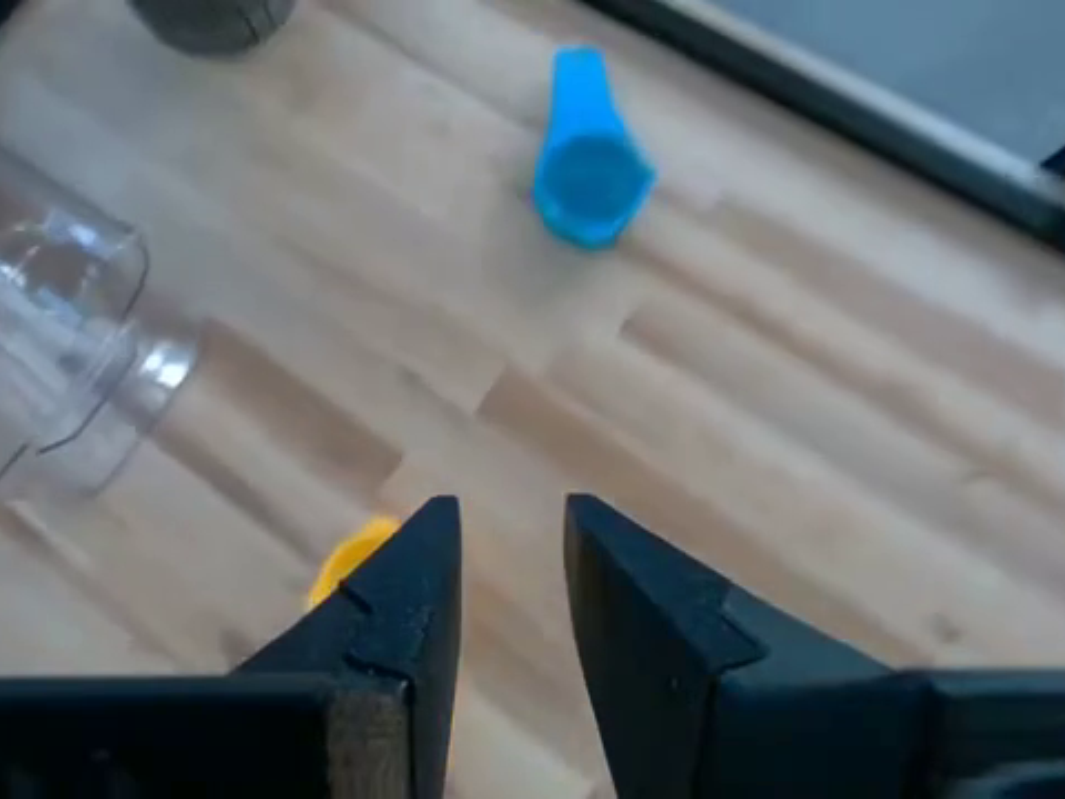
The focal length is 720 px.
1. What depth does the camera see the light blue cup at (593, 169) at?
roughly 0.441 metres
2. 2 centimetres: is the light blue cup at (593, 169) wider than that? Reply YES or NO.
YES
